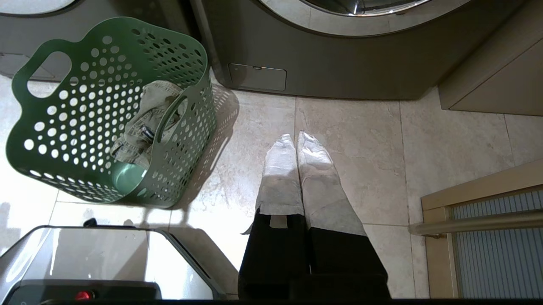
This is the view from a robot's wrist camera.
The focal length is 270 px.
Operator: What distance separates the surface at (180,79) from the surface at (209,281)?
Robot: Roughly 51.1 cm
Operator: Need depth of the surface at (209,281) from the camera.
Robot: Roughly 48.6 cm
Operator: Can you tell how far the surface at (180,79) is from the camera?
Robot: Roughly 73.1 cm
